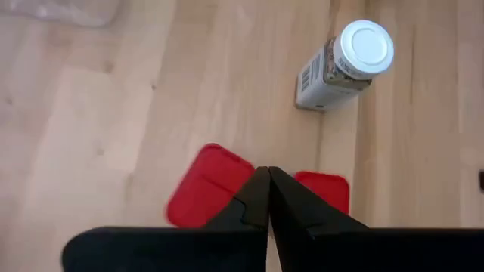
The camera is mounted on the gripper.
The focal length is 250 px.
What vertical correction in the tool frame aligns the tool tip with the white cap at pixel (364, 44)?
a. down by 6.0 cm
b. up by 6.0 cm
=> b. up by 6.0 cm
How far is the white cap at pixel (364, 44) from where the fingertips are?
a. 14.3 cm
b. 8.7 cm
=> a. 14.3 cm
